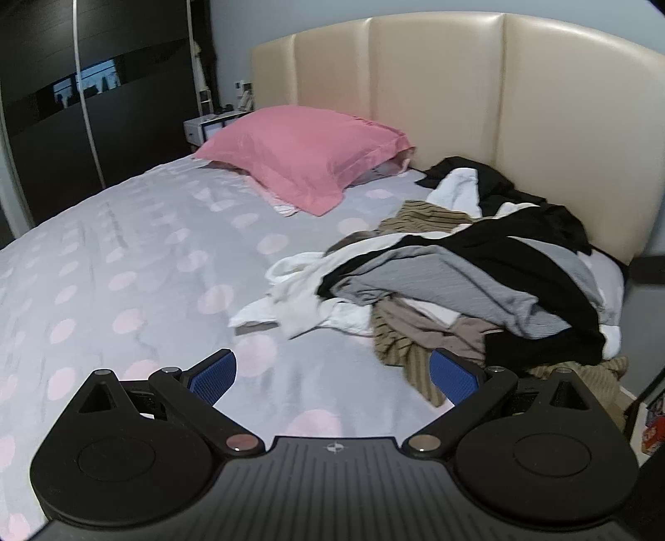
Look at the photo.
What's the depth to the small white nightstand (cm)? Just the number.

152.6

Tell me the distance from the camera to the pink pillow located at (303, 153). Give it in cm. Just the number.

81.6

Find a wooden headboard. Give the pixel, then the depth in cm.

not in frame

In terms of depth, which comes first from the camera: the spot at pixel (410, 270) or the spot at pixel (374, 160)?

spot at pixel (410, 270)

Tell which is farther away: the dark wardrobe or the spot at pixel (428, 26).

dark wardrobe

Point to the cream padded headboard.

(477, 104)

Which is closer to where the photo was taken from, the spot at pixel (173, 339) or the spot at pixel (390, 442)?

spot at pixel (390, 442)

